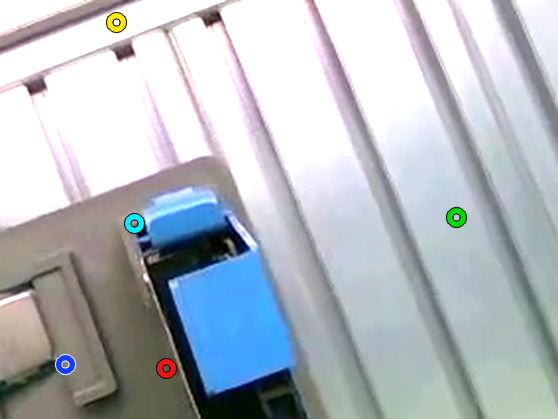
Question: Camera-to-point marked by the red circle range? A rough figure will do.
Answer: 31cm.

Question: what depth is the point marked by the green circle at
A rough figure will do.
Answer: 34cm.

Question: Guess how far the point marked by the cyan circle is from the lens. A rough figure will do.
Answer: 30cm.

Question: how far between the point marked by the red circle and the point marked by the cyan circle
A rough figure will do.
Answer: 6cm.

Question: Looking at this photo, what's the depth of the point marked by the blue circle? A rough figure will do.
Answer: 30cm.

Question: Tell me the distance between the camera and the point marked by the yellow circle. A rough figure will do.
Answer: 32cm.

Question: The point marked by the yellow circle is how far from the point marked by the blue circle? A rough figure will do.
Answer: 14cm.

